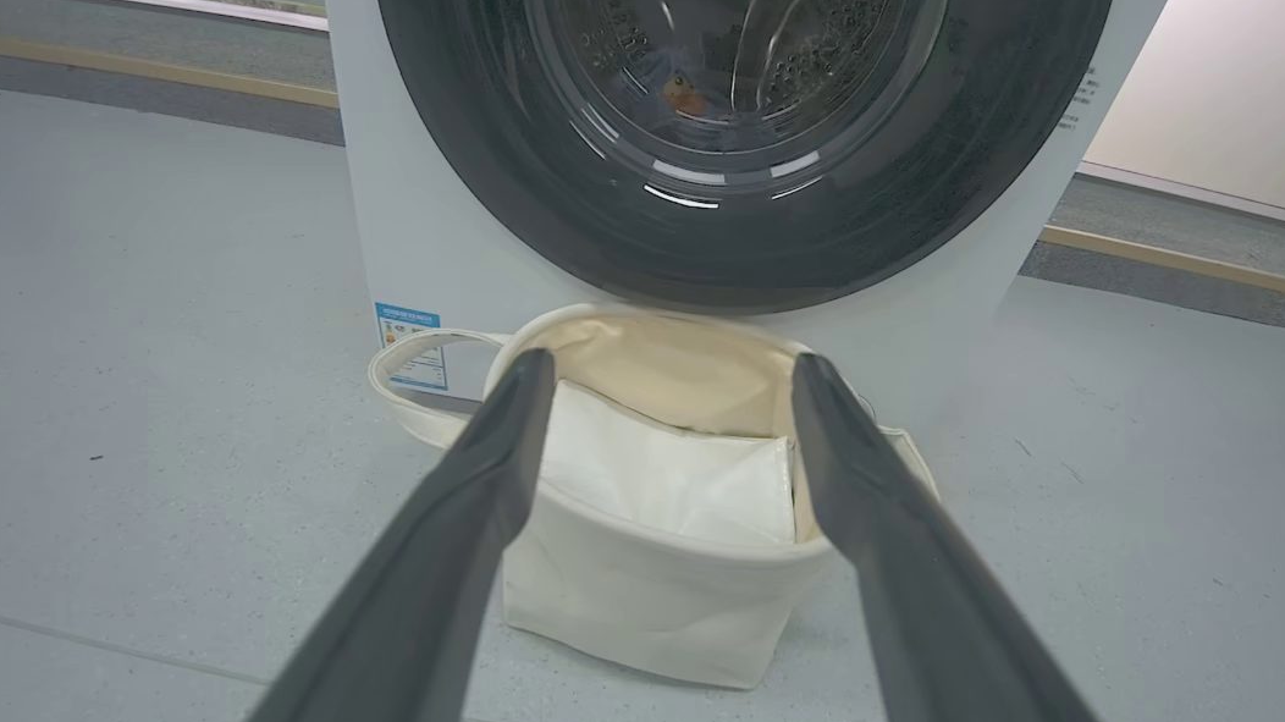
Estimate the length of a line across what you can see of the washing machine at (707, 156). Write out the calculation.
Actual size ≈ 59.8 cm
Endpoints: (348, 156), (1081, 156)
Apparent size = 1081 - 348 = 733 px
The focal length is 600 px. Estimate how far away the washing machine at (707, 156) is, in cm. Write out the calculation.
Distance = focal length * actual size / apparent size = 600 * 59.8 / 733 = 48.9 cm
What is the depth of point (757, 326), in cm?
57.3
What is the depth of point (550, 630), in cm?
49.1
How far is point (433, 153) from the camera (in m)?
0.506
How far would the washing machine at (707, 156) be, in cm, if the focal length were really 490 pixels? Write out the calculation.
Distance = focal length * actual size / apparent size = 490 * 59.8 / 733 = 40.0 cm
